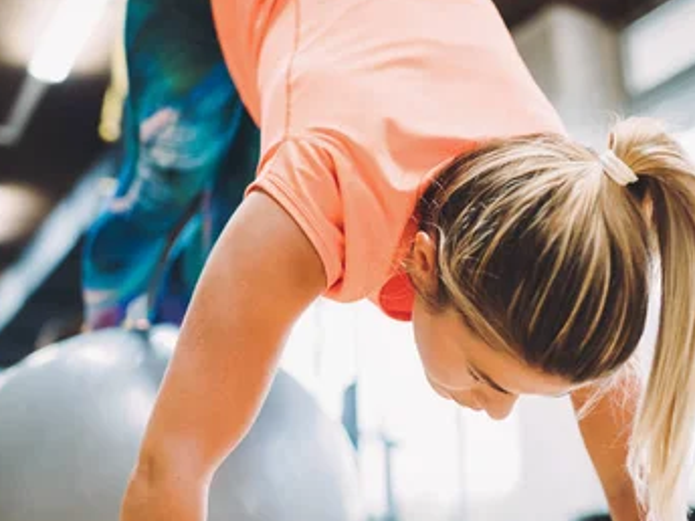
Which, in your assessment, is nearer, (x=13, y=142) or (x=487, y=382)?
(x=487, y=382)

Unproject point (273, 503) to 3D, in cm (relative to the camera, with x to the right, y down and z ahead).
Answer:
(-9, 30, 117)

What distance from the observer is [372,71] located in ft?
3.11

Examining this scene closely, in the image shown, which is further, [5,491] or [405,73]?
[5,491]

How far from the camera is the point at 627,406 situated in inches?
42.6

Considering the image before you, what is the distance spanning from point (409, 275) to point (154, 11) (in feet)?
2.23

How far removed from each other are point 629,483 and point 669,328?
0.78ft

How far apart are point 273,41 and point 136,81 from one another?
0.46m

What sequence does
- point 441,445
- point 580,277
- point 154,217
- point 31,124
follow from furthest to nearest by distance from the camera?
point 31,124, point 441,445, point 154,217, point 580,277

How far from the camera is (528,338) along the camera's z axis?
2.80 feet

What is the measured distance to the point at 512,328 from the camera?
2.81ft

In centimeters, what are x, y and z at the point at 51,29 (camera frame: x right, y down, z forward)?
(-147, -115, 473)

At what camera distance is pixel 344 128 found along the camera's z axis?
0.88 m

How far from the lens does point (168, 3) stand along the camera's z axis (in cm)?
140

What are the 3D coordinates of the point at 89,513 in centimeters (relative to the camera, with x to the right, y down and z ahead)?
(-30, 30, 113)

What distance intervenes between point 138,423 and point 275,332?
1.35 feet

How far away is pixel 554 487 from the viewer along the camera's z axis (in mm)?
3564

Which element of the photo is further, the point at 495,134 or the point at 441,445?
the point at 441,445

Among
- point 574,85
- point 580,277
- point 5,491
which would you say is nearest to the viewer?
point 580,277

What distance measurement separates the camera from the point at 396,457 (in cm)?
467

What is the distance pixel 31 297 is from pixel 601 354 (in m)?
8.31

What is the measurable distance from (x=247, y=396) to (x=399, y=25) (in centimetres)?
43

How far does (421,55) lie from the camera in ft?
3.19
